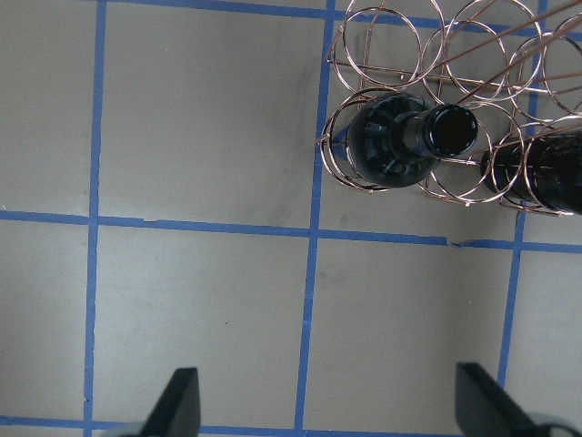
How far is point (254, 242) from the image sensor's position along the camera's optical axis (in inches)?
18.64

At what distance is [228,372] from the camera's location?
48.6 cm

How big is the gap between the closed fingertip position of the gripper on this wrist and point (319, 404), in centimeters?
37.2

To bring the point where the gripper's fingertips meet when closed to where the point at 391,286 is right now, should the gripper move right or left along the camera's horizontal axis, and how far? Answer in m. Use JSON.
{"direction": "right", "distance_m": 0.099}

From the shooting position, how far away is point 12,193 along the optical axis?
457 millimetres

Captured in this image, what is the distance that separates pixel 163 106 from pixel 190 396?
0.383 m

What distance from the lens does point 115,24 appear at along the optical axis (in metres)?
0.445

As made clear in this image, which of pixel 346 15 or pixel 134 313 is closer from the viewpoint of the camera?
pixel 346 15

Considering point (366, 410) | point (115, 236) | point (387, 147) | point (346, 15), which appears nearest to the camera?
point (387, 147)

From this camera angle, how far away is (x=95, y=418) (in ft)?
1.592

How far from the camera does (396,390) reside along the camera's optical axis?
49.6cm

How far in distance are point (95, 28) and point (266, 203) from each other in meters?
0.260

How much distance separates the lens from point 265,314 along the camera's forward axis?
482 mm

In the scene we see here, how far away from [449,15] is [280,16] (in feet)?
0.607

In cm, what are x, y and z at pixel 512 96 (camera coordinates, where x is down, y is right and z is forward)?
(-12.4, 22.4, 43.5)

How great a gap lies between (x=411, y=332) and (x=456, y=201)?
16.4 cm

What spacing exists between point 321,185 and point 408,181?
0.558ft

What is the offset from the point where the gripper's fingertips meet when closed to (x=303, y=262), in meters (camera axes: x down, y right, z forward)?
(-0.007, -0.003, 0.318)

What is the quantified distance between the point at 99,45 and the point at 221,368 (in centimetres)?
38.0

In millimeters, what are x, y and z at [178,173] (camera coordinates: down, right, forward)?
(-46, -130, 463)

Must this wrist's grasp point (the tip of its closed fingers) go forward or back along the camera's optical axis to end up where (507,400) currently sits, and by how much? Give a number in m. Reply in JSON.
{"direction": "back", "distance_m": 0.042}

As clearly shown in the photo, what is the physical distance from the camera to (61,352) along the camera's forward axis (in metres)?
0.476

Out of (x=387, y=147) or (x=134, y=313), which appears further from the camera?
(x=134, y=313)

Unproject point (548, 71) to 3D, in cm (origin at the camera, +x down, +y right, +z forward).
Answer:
(-16.2, 28.4, 47.0)

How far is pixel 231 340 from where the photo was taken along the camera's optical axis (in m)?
0.483

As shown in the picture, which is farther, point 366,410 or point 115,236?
point 366,410

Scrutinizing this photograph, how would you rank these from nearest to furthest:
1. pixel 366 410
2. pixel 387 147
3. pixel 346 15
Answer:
pixel 387 147 < pixel 346 15 < pixel 366 410
